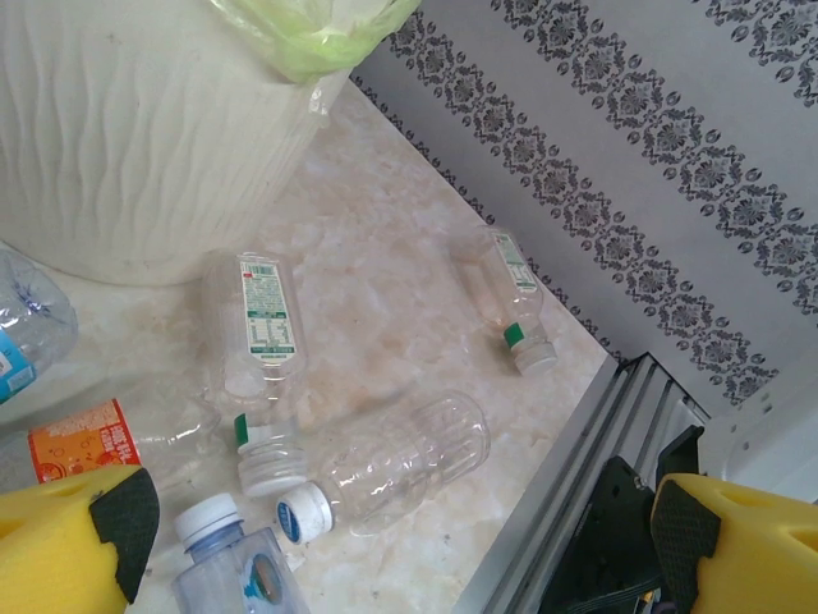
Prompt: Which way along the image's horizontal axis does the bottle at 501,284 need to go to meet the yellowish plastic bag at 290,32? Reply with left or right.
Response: left

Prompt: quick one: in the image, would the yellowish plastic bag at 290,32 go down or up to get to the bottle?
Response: down

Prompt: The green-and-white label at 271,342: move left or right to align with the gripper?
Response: right

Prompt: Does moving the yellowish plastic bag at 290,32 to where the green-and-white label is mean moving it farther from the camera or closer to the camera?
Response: farther

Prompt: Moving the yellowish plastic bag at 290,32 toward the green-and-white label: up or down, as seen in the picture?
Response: down

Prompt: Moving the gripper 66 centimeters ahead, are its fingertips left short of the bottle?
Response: no

